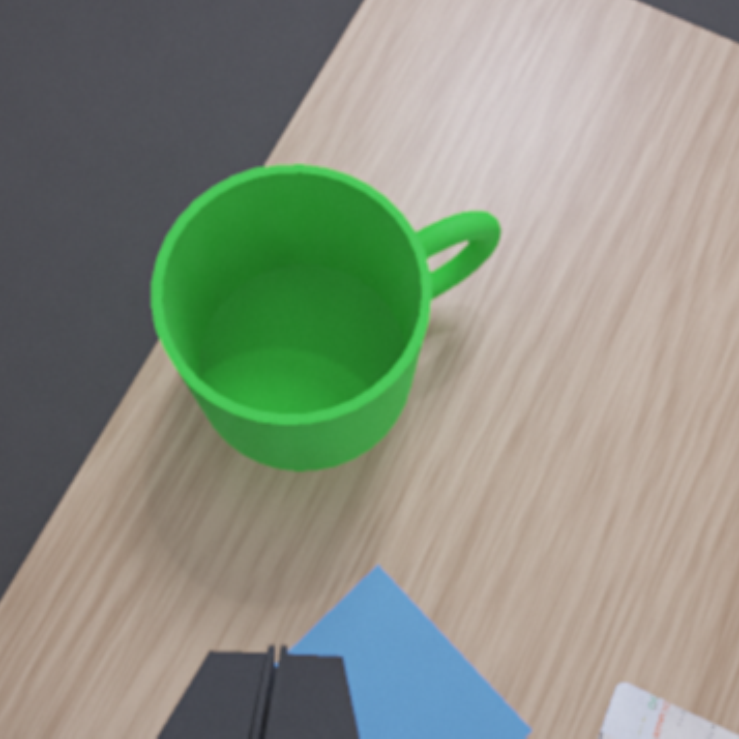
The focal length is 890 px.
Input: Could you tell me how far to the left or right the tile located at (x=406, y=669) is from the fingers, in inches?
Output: 0.8 in right, more or less.
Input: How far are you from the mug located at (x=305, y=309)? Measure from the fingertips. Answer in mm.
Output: Something like 242 mm.
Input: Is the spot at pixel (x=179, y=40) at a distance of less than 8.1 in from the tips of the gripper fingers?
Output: no
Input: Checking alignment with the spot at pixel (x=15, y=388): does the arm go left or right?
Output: Left!
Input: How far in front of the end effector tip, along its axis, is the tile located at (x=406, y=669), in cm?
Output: Still 15.1 cm.
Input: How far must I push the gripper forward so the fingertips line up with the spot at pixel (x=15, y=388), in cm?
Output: Approximately 21.6 cm.
